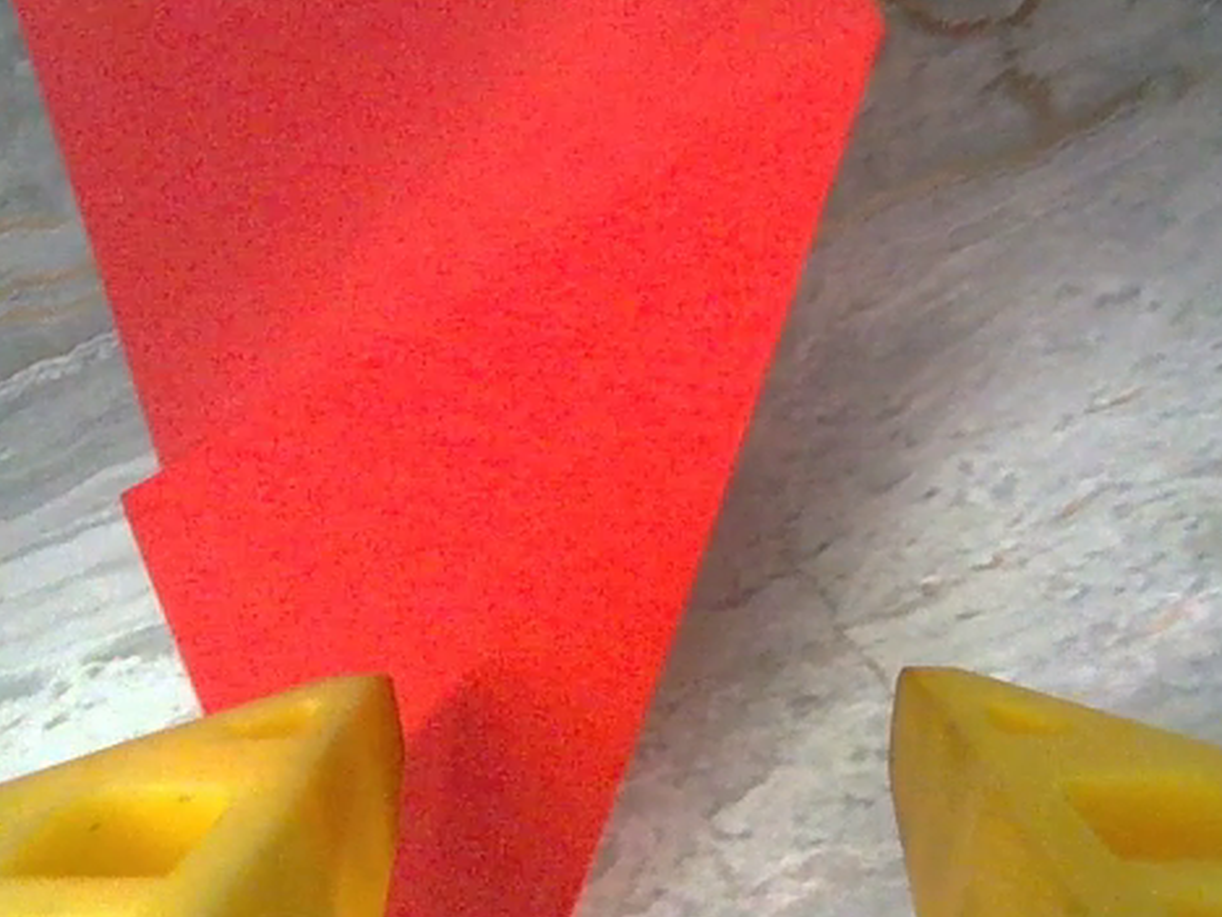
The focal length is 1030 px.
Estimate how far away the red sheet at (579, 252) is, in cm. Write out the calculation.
Real size ~ 8.7 cm
Edge pixels: (133, 367), (824, 190)
Size in pixels = sqrt((824 - 133)**2 + (367 - 190)**2) = 713 px
Distance = focal length * real size / size in pixels = 1030 * 8.7 / 713 = 12.6 cm
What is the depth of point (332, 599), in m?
0.124
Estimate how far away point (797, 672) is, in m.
0.122
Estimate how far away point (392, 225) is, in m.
0.125
